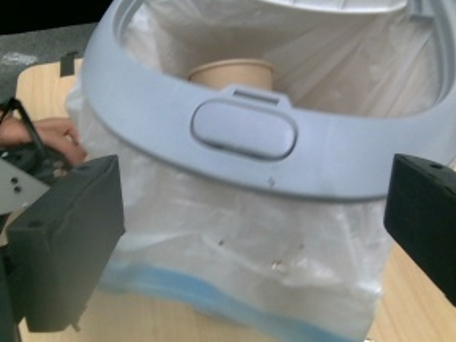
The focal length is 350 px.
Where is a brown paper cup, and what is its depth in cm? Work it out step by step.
Location: (249, 72)
Endpoints: (190, 72), (271, 74)
Size in pixels = sqrt((271 - 190)^2 + (74 - 72)^2) = 81 px
Actual size ≈ 6.7 cm
Distance from the camera = focal length * actual size / size in pixels = 350 * 6.7 / 81 = 29.0 cm
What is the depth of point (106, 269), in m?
0.189
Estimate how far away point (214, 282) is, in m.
0.174
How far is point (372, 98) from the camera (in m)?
0.271
